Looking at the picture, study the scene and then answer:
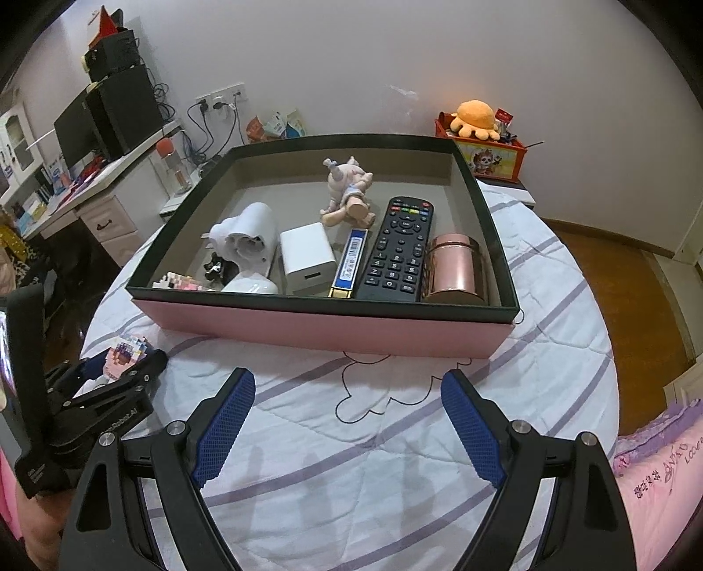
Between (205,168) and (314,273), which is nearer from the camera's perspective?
(314,273)

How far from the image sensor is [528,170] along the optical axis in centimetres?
98.5

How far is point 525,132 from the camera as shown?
2.727 ft

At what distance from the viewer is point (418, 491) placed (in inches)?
4.95

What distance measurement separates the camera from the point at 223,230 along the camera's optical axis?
202 mm

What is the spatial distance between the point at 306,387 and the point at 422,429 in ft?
0.263

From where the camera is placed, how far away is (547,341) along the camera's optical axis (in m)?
0.168

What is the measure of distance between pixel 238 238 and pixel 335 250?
0.085 meters

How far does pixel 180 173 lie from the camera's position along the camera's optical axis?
874 mm

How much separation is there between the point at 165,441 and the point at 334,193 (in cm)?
23.8

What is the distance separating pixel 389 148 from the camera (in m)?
0.277

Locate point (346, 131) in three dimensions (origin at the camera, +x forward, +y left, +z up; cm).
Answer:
(97.6, 0.1, 71.3)

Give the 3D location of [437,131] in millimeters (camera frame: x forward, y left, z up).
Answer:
(885, -364, 679)

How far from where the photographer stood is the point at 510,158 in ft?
2.508

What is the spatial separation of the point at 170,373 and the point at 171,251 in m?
0.116

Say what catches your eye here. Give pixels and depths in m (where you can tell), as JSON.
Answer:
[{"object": "white charger", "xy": [307, 259], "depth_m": 0.203}, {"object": "pink box", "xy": [325, 323], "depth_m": 0.155}, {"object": "blue-labelled stick", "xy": [351, 263], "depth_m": 0.200}, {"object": "black remote", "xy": [397, 250], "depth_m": 0.208}, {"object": "copper tin", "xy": [454, 270], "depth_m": 0.160}, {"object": "white plug adapter", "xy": [246, 239]}]

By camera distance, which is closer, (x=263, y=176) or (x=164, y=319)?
(x=164, y=319)

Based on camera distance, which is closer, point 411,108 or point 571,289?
point 571,289
